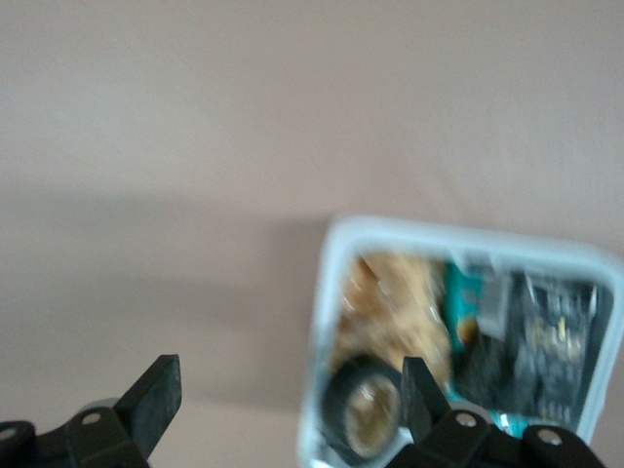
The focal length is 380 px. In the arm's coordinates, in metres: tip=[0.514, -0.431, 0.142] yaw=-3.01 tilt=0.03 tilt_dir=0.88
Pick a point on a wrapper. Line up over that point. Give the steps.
Wrapper: pixel (546, 331)
Going straight down, the gripper lands at: (306, 294)
Gap right in the picture ≈ 0.118 m
Gap up in the picture ≈ 0.015 m (measured parallel to the ground, though from here the point appears below the landing spot)
Picture right, in the arm's axes = (cos(yaw), sin(yaw)) = (cos(-3.01), sin(-3.01)) = (-0.991, -0.131)
Picture up, in the arm's axes = (-sin(yaw), cos(yaw)) = (0.131, -0.991)
Move = gap right × picture right + gap up × picture up = 0.118 × (-0.991, -0.131) + 0.015 × (0.131, -0.991) = (-0.115, -0.030) m
New position = tip + move = (0.514, -0.431) + (-0.115, -0.030) = (0.399, -0.461) m
Distance to move = √((-0.115)² + (-0.030)²) = 0.119 m
Lined up to begin with (within 0.02 m)? 0.119 ≥ 0.02, so no
